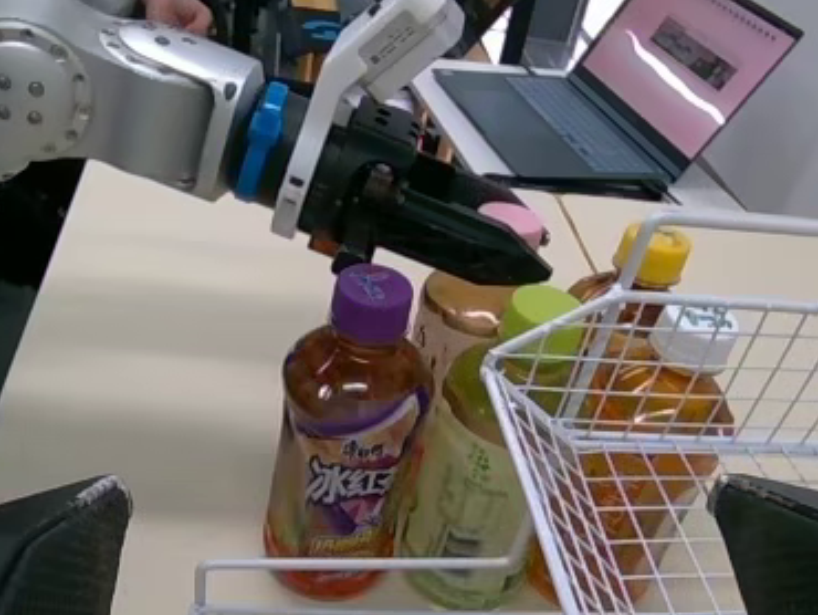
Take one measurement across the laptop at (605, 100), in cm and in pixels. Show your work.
True size ≈ 37.2 cm
Edge pixels: (500, 155), (772, 15)
Size in the image = √((772 - 500)² + (155 - 15)²) = 306 px
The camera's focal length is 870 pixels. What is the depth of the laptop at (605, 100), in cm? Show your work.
Distance from the camera = focal length · true size / size in the image = 870 · 37.2 / 306 = 105.8 cm
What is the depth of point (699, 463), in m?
0.348
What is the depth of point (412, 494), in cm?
39.1
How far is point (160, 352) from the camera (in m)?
0.525
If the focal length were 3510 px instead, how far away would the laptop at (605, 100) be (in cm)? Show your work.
Distance from the camera = focal length · true size / size in the image = 3510 · 37.2 / 306 = 426.7 cm
